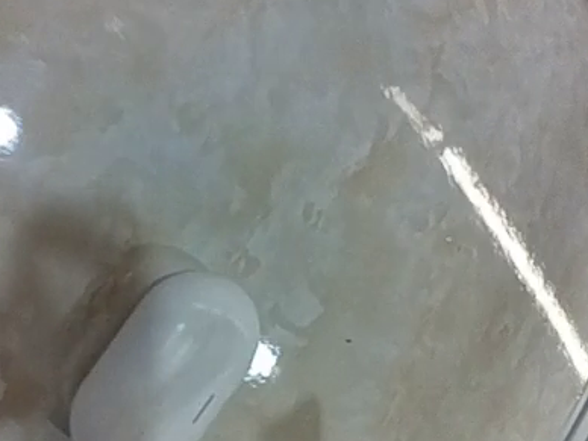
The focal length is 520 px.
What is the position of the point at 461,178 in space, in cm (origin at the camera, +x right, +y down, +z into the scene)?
(7.0, -1.8, 20.8)

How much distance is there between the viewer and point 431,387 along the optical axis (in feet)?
0.677

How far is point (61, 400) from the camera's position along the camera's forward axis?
137 millimetres

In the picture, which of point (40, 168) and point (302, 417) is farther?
point (302, 417)

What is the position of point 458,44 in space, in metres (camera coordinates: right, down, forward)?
(0.071, -0.075, 0.205)

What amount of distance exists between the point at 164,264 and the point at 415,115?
4.36 inches

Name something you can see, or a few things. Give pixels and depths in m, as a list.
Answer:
- closed white oval charging case [162, 373]: 0.136 m

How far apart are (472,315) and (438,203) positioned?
0.178ft

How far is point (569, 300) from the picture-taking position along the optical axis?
0.255 m

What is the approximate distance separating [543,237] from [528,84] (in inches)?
2.97

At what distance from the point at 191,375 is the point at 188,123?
75 millimetres

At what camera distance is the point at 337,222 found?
0.589ft

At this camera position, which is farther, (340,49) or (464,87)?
(464,87)

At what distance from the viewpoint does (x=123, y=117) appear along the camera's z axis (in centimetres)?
14.4

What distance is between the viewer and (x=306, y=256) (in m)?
0.174

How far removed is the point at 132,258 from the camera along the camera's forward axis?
0.482 ft

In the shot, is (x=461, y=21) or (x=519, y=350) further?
(x=519, y=350)

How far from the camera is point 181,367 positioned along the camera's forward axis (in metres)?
0.138
